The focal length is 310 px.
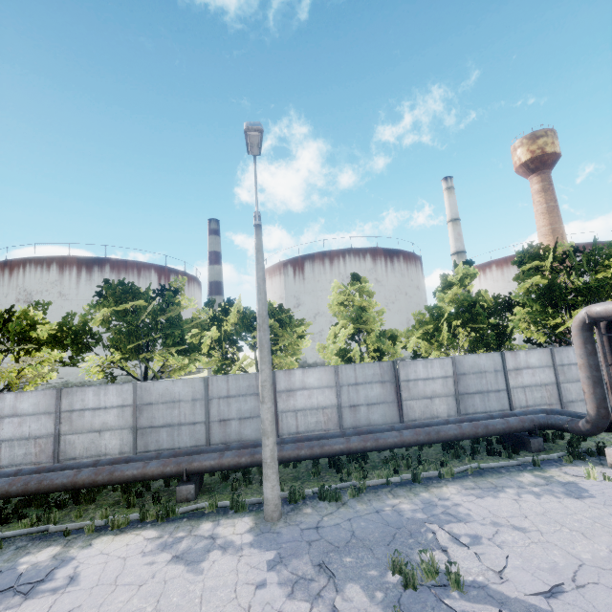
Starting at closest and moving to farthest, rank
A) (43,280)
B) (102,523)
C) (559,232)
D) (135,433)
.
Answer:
(102,523) < (135,433) < (559,232) < (43,280)

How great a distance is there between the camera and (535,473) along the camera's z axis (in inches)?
394

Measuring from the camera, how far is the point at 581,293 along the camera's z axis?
18531mm

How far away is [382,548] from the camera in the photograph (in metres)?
6.82

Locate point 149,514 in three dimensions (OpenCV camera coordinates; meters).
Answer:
(-4.54, 6.07, 8.88)

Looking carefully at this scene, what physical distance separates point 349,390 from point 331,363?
11.4 feet

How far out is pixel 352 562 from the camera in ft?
21.0

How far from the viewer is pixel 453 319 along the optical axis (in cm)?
1898

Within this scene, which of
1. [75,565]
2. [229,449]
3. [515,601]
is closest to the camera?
[515,601]

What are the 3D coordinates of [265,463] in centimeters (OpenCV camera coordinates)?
(-113, 439, 853)

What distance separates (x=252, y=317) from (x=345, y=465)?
354 inches

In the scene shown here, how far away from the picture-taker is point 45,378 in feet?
60.7

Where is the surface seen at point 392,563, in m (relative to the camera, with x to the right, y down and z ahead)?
(1.70, 5.07, 6.02)

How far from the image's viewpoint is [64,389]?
12516mm

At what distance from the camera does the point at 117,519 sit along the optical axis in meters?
8.58

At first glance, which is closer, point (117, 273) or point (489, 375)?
point (489, 375)

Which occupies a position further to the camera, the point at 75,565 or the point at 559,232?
the point at 559,232

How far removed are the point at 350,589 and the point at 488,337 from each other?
17077 mm

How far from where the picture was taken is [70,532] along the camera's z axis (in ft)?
27.5

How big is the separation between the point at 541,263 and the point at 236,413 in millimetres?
19554

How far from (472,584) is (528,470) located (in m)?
6.32

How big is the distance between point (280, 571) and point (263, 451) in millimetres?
2732

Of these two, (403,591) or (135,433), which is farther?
(135,433)
